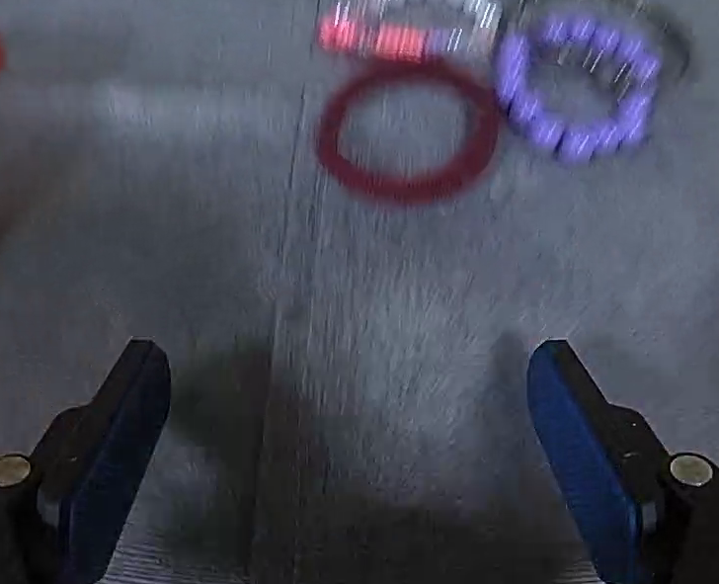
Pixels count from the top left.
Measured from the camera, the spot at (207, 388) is 0.128 meters away.
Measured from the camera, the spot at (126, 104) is 0.166 meters away.
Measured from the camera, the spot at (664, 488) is 0.075 meters away.
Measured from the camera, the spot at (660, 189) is 0.153 meters away.
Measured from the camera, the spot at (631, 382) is 0.128 meters away.
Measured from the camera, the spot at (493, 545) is 0.113 meters away.
